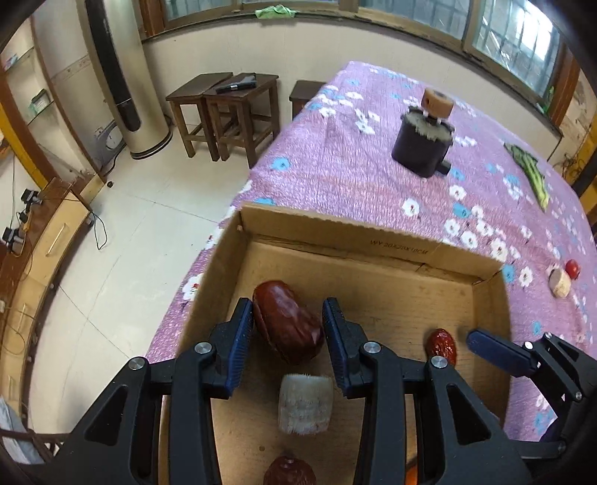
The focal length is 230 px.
Does the big date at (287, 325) have a width above 1.2 cm? Format: JSON
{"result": true}

What camera-frame translation would place the big date at (287, 325) exactly where the cardboard box at (401, 285) is (left/right, up/down, forward/back)? (Unit: cm) Count right and up and forward as positive. Format: JSON
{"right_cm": 8.0, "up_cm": 0.8, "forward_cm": 4.6}

